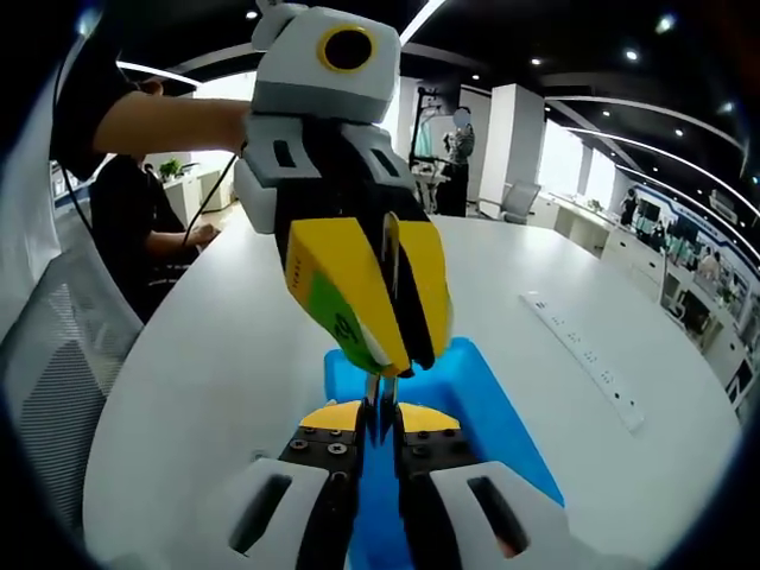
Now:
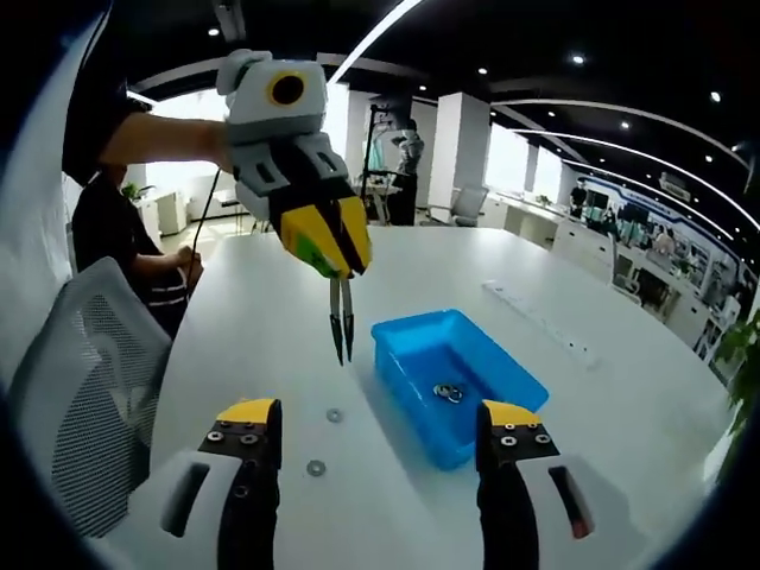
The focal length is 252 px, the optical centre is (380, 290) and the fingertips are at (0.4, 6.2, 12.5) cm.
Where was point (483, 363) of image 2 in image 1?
[492, 431]
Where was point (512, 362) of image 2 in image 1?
[527, 439]
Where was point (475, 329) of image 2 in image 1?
[488, 374]
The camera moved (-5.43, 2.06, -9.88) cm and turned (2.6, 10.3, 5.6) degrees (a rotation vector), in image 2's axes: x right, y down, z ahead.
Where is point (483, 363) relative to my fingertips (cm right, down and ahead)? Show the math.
Same point in image 1: (492, 431)
Lens distortion: too large to triangulate
Depth by eye ≈ 26.7 cm
Right of the camera ≈ 12.0 cm
Down from the camera ≈ 8.5 cm
Offset = (right, down, depth) - fingertips = (12.0, 8.5, 26.7) - (0.4, 6.2, 12.5) = (11.6, 2.3, 14.2) cm
Is that point where the fingertips would close? no
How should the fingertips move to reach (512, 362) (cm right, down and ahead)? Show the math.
Same point in image 1: (527, 439)
Lens distortion: too large to triangulate
Depth by eye ≈ 23.1 cm
Right of the camera ≈ 13.8 cm
Down from the camera ≈ 7.6 cm
Offset = (right, down, depth) - fingertips = (13.8, 7.6, 23.1) - (0.4, 6.2, 12.5) = (13.4, 1.4, 10.6) cm
Is that point where the fingertips would close? no
